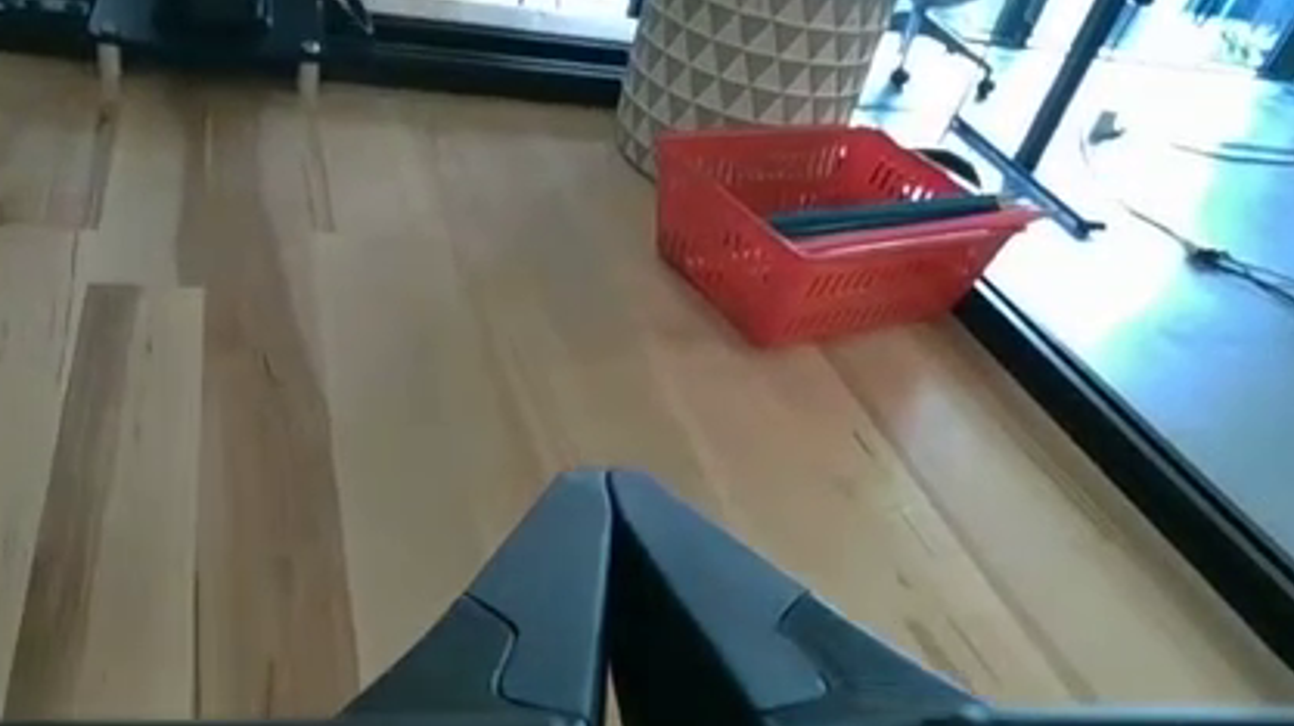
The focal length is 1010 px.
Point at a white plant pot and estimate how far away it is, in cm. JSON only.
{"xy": [758, 44], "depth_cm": 50.6}
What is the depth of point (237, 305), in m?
0.399
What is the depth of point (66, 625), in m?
0.267
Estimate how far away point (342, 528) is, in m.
0.314
